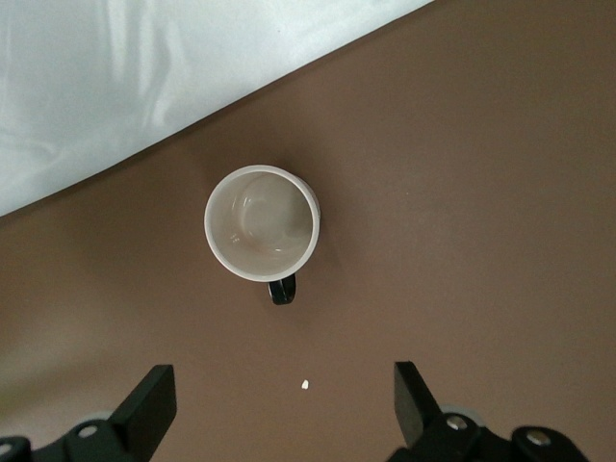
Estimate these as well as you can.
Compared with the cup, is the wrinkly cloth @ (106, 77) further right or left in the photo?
left
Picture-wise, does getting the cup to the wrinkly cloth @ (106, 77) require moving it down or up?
up
